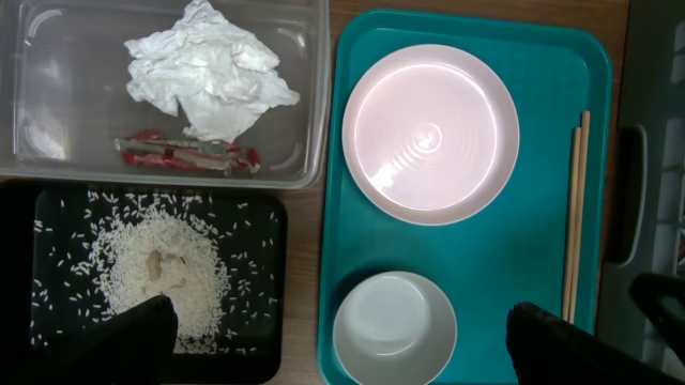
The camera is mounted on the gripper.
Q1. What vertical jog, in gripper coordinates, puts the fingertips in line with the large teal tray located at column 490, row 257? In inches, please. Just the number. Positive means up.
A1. -6.4

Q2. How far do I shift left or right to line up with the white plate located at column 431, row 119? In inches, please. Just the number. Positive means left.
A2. -3.8

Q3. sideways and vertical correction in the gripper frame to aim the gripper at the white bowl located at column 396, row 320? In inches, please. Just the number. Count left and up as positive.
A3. -2.3, -8.5

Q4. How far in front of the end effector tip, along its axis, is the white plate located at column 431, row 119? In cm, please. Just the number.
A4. 30.3

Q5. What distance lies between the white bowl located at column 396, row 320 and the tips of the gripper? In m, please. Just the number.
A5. 0.305

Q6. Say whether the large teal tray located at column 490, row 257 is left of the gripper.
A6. no

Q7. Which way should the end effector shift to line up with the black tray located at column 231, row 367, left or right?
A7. left

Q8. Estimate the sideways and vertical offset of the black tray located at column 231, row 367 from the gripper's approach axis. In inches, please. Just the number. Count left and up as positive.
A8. 4.6, -10.0

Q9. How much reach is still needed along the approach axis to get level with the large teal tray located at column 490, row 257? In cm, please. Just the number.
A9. 24.7

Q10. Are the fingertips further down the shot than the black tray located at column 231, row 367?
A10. no

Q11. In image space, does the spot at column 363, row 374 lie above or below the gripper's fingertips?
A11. below

